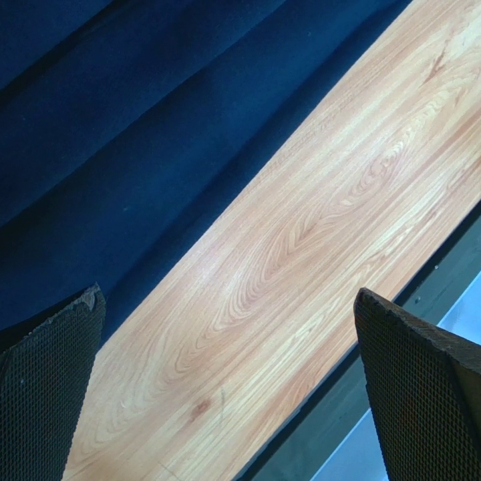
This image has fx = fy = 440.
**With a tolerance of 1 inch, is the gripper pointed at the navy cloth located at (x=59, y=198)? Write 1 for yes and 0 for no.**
0

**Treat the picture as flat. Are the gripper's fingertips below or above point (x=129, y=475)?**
above

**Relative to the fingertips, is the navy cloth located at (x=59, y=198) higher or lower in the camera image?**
higher

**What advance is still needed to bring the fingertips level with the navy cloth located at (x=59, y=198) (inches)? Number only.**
1.1

